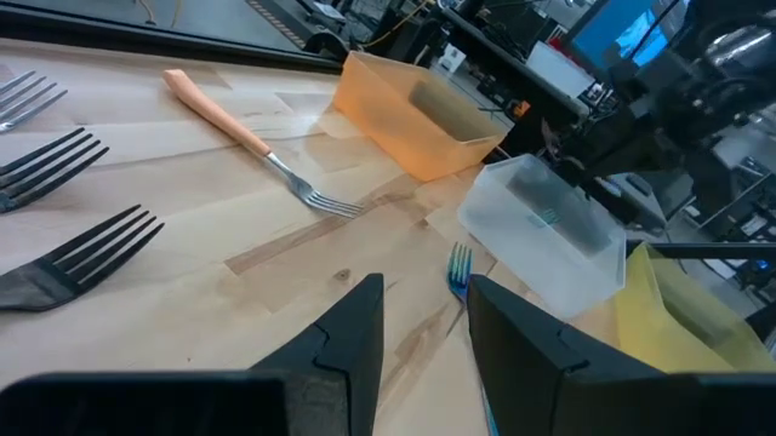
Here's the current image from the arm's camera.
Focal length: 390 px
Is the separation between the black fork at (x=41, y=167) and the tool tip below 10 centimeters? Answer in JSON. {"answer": false}
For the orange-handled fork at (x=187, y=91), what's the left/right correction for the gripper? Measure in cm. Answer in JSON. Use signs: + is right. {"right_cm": -18.1}
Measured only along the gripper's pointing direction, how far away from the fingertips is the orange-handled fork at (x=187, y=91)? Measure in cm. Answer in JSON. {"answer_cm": 24.4}
